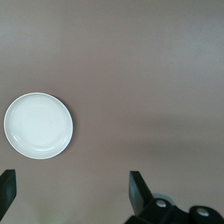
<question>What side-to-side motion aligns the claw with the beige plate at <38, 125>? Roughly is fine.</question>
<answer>Roughly 13 cm left for the beige plate at <38, 125>.</answer>
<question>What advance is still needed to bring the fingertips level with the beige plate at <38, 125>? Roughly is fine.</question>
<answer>Still 41 cm.</answer>
